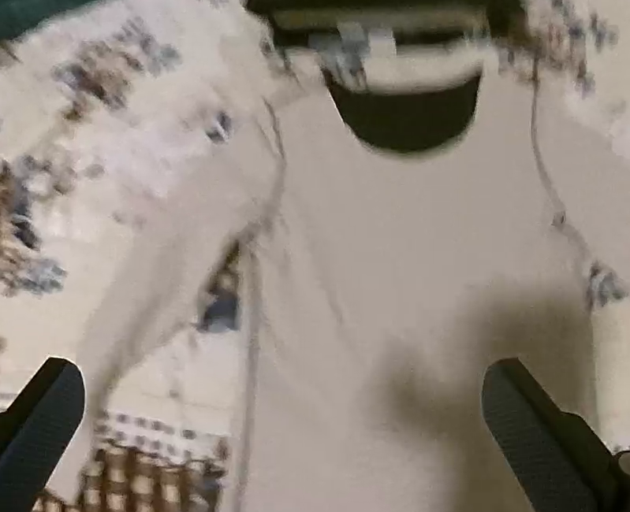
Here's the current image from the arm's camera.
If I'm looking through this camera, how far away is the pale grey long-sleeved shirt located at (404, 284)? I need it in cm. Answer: That's 42.0 cm.
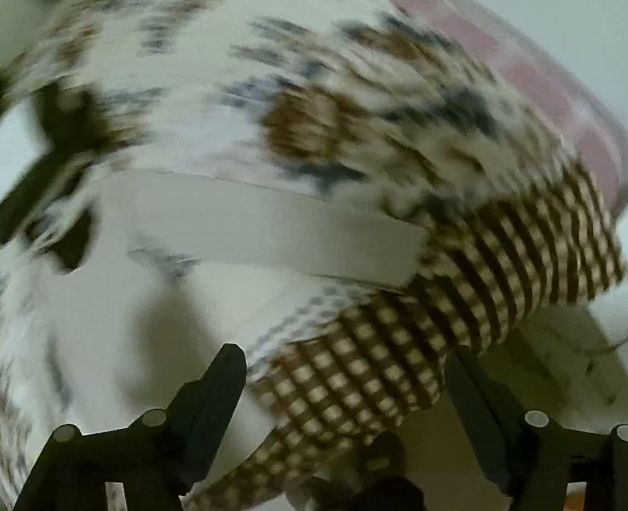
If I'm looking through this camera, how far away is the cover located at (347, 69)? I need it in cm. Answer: That's 45.5 cm.
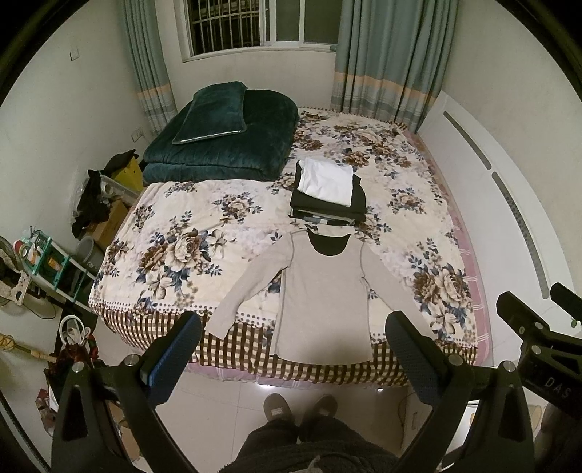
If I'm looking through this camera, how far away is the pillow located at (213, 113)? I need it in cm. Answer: That's 102.6 cm.
